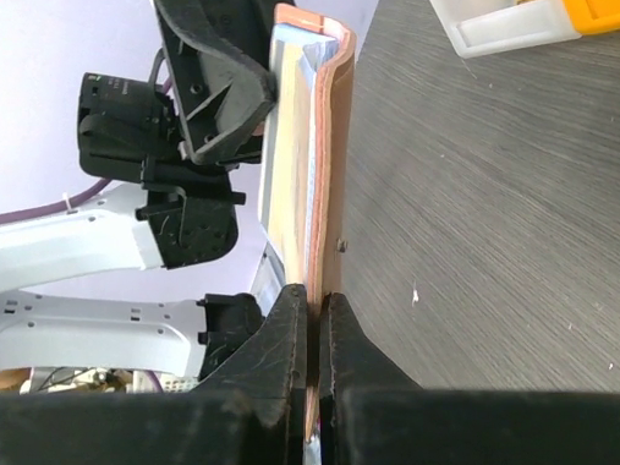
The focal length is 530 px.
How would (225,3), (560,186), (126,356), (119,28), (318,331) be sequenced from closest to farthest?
(318,331) < (225,3) < (560,186) < (126,356) < (119,28)

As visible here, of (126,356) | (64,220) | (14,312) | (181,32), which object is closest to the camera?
(181,32)

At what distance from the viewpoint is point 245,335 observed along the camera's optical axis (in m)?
0.521

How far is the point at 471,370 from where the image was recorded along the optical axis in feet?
1.256

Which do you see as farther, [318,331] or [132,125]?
[132,125]

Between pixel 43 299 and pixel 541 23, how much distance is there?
45.8 cm

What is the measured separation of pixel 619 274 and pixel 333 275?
0.766 ft

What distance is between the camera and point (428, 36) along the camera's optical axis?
1.737ft

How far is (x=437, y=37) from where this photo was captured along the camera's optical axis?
0.513 metres

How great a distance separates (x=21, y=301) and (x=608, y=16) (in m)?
0.491

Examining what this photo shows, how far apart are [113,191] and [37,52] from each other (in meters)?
0.348

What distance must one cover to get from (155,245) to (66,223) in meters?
0.069

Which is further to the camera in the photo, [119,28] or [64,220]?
[119,28]

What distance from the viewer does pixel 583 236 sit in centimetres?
31.6

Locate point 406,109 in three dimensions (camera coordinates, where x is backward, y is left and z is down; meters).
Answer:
(-0.543, -0.100, -0.127)

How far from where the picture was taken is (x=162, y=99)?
1.236 ft

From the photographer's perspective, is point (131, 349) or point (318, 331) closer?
point (318, 331)

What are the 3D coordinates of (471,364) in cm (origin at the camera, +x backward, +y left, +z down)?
(-38.4, -11.9, 9.7)

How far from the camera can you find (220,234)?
40.8 centimetres

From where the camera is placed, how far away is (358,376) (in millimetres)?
82

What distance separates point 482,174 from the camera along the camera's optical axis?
16.24 inches

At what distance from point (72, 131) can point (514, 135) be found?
562mm

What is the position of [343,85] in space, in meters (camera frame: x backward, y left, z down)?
(-0.118, -0.007, -0.033)
